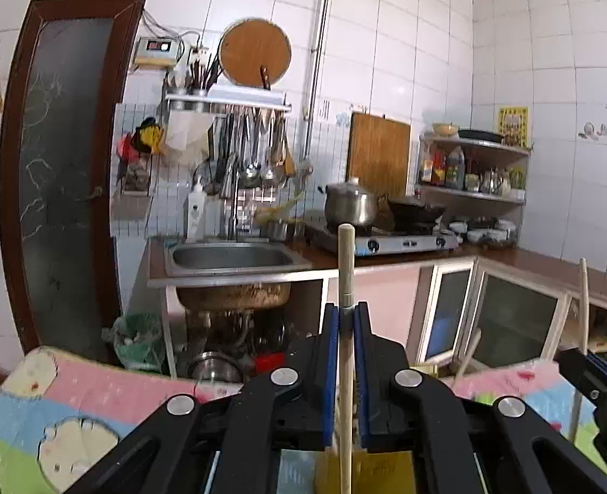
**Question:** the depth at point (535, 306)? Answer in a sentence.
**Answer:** The camera's distance to point (535, 306) comes out to 4.1 ft.

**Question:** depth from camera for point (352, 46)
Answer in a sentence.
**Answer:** The camera's distance to point (352, 46) comes out to 5.3 ft.

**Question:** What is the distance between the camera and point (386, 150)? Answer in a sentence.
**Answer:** Point (386, 150) appears at a camera distance of 6.0 ft.

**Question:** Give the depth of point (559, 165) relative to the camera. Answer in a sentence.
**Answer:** By my estimate, point (559, 165) is 5.0 ft from the camera.

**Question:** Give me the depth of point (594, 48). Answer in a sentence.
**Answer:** The camera sees point (594, 48) at a depth of 3.7 ft.

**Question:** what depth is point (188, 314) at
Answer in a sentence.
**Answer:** The depth of point (188, 314) is 5.2 ft.

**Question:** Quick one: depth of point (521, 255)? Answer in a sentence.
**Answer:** Point (521, 255) is at a depth of 5.3 ft.

